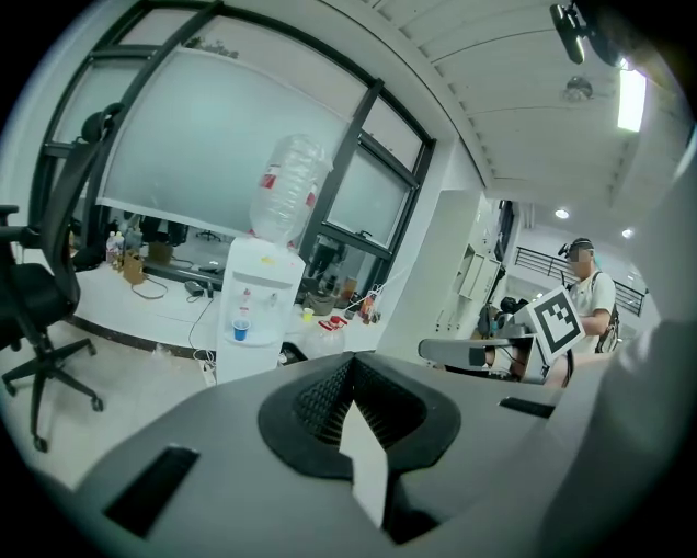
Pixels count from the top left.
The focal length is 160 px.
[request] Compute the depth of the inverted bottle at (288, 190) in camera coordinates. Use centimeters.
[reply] 58.4cm
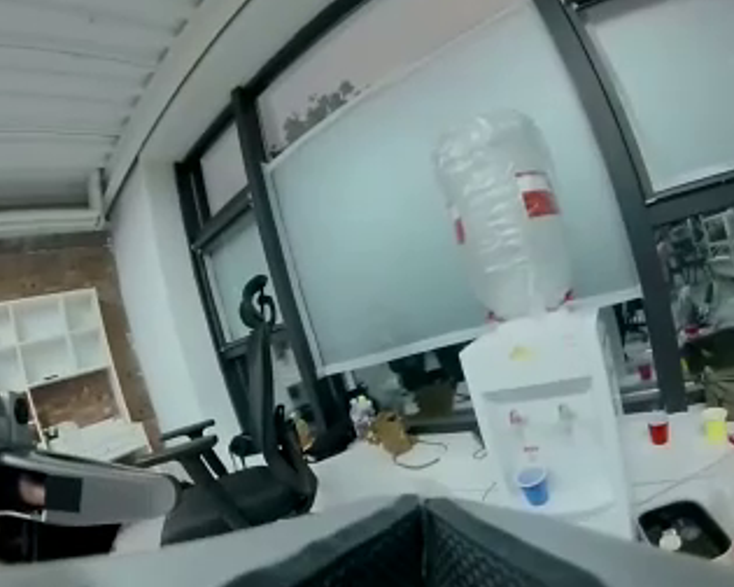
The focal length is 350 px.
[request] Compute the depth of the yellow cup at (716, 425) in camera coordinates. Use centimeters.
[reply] 64.3cm
